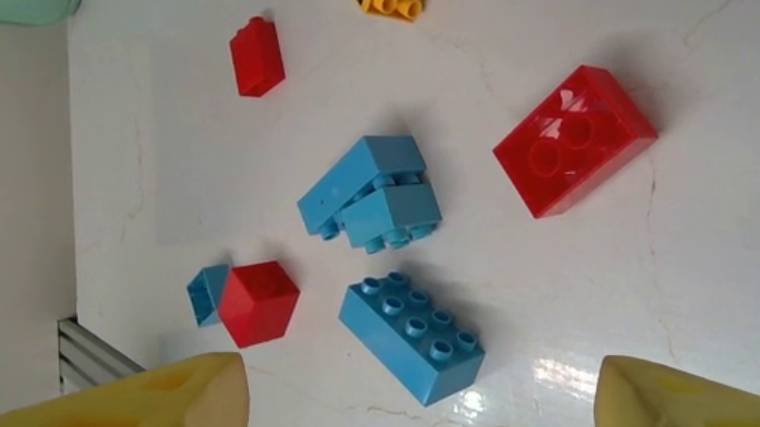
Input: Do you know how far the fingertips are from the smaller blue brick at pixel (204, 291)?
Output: 35.6 centimetres from the fingertips.
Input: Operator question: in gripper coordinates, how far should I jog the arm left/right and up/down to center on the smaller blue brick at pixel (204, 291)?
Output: Move 15.1 centimetres left and 18.8 centimetres down.
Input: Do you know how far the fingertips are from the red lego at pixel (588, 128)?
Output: 12.8 centimetres from the fingertips.
